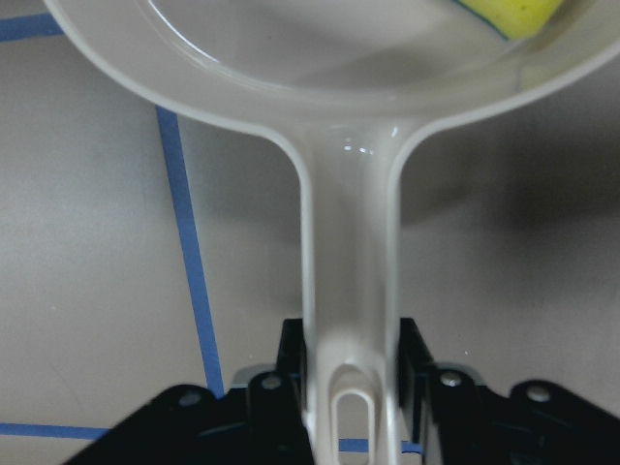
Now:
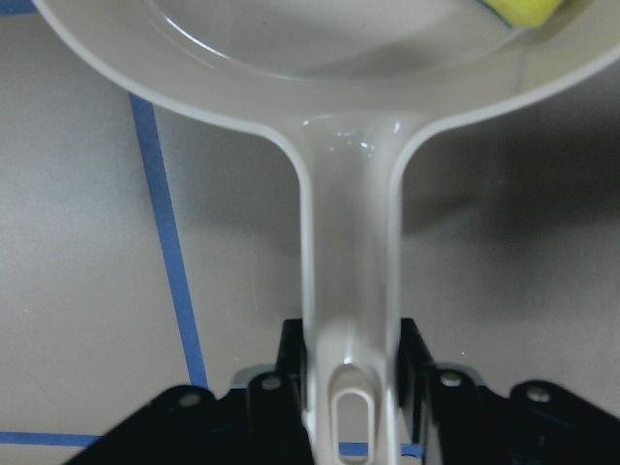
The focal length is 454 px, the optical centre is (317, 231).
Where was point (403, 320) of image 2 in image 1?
on the gripper
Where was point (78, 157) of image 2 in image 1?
[107, 165]
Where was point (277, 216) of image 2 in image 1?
[290, 220]
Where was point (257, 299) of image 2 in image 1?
[270, 298]
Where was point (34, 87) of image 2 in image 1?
[69, 101]
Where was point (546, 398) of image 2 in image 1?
on the gripper
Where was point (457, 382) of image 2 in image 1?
on the gripper
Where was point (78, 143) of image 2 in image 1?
[108, 152]
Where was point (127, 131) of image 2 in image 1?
[153, 141]
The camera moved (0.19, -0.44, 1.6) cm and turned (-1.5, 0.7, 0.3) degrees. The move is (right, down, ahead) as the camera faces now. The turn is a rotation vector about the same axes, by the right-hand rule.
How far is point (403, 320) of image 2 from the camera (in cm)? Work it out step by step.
Same point in image 1: it moves with the camera, so can't triangulate
Estimated depth ≈ 15.2 cm
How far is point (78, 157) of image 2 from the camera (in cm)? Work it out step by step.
Same point in image 1: (107, 165)
Lens distortion: small
Without the rotation = (107, 165) rotated by (1.5, -0.7, -0.3) degrees = (99, 154)
Shift in x = 99 - 78 = 21 px
Pixels from centre = 99 - 317 = -218 px
Depth = (focal length * move right - pixels from centre * move ahead) / shift = (454 * 0.19 - (-218) * 1.6) / 21 = (86.26 - (-348.8)) / 21 = 435.06 / 21 = 20.7 cm
